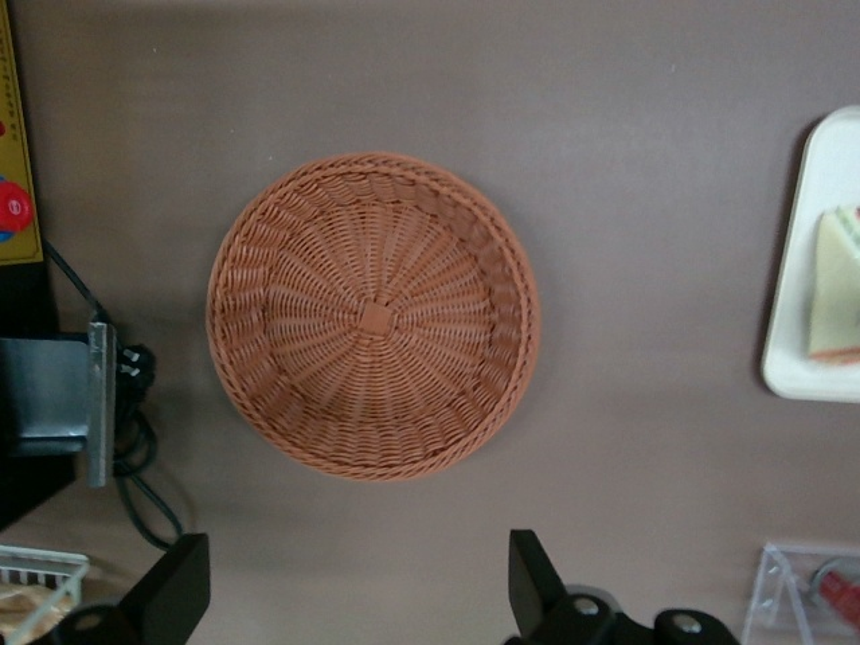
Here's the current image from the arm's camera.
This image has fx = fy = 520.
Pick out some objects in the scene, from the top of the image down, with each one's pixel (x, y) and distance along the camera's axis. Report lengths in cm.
1. white rectangular tray: [829, 172]; 46.8 cm
2. brown wicker basket: [372, 316]; 49.2 cm
3. white plastic basket: [63, 573]; 55.6 cm
4. clear plastic container: [784, 609]; 56.5 cm

